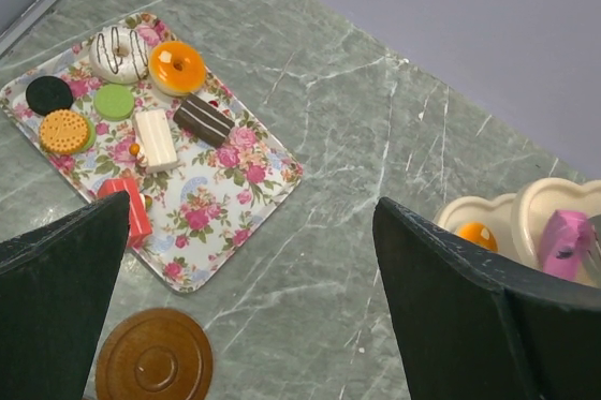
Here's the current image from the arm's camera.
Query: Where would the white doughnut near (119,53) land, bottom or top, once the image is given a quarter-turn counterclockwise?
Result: bottom
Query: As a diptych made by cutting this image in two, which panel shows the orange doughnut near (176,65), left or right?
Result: left
